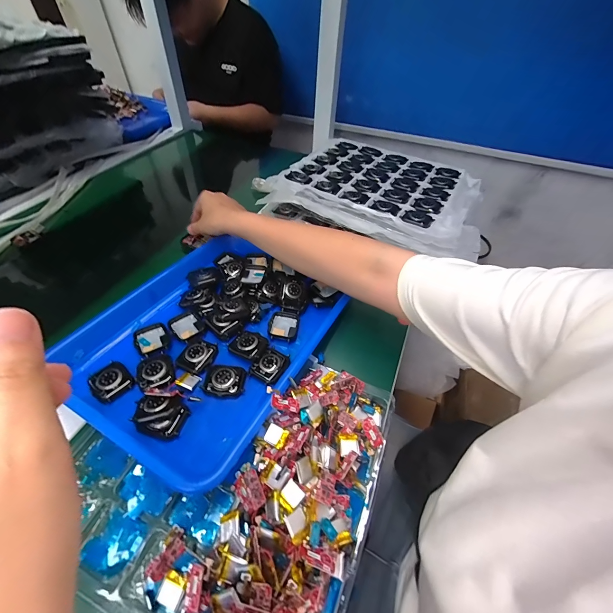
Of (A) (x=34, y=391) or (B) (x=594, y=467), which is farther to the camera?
(B) (x=594, y=467)

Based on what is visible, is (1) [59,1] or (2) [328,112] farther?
(1) [59,1]

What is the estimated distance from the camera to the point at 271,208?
0.541 meters

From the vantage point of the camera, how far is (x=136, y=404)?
306 millimetres

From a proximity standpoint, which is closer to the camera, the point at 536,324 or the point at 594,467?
the point at 594,467

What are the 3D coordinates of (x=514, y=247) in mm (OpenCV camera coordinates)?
(773, -218, 1140)

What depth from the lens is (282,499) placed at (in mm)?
259

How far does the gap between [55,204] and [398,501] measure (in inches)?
30.96

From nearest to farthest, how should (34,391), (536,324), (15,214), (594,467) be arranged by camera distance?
(34,391), (594,467), (536,324), (15,214)

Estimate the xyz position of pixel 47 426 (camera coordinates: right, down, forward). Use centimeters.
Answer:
(-8.8, 4.1, 10.3)

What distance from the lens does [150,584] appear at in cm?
24.0

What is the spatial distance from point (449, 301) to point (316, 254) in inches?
6.49

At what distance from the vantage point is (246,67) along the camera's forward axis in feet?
3.207

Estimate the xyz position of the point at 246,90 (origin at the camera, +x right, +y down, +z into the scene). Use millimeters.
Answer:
(-207, -737, 1045)

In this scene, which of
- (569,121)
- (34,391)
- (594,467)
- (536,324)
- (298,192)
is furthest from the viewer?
(569,121)

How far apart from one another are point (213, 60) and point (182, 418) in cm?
112.1

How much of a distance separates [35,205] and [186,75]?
2.370 feet

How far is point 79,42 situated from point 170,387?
2.325ft

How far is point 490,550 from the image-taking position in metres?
0.228

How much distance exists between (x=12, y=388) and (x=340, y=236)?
31.8 cm

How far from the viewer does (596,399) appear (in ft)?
0.612

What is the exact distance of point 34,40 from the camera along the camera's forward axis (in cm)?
54.0

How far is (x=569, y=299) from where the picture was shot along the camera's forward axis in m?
0.206
